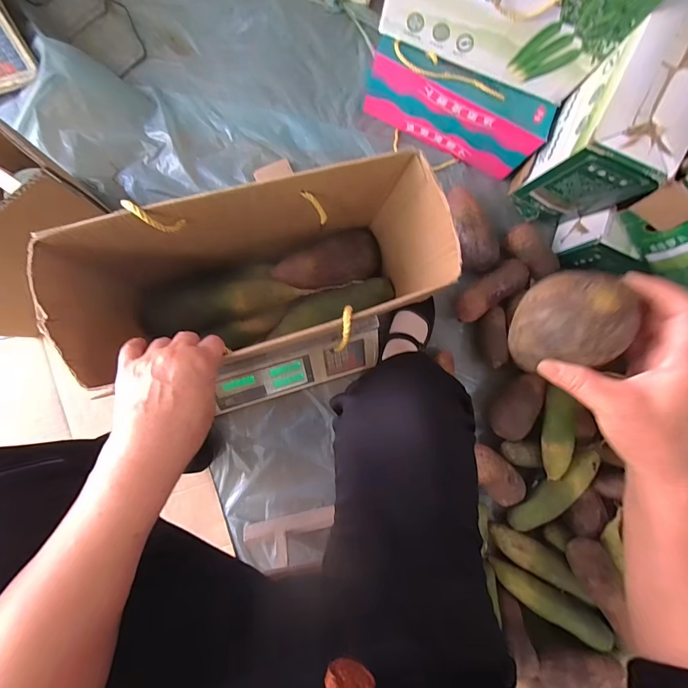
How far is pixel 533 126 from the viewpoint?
0.627 m

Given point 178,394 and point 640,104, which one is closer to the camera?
point 178,394

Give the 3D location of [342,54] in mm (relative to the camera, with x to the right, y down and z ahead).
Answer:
(-3, -601, 729)

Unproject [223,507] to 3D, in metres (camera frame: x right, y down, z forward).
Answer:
(-0.226, 0.305, 0.657)

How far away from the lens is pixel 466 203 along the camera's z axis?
0.692m

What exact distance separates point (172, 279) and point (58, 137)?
390 millimetres

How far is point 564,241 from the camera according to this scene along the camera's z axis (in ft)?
2.430

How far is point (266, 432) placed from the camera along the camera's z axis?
26.36 inches

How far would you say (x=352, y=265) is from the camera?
511 millimetres

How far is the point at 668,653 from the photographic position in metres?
0.264

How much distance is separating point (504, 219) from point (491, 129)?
19.4 centimetres

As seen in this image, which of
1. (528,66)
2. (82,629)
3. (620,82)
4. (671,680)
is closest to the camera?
(82,629)

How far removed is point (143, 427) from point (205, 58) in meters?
0.772

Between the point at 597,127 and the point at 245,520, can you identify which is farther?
the point at 245,520

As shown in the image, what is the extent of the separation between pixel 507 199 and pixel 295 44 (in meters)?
0.548

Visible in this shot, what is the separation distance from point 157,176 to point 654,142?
2.685 feet

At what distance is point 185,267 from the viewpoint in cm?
48.9

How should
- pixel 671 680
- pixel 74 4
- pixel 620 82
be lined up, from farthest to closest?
pixel 74 4
pixel 620 82
pixel 671 680

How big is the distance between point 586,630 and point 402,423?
66.9 cm

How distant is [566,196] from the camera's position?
2.111 ft

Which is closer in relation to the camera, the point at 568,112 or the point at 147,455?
the point at 147,455

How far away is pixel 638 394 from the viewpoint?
244 millimetres

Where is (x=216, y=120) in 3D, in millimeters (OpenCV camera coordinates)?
(-249, -436, 685)
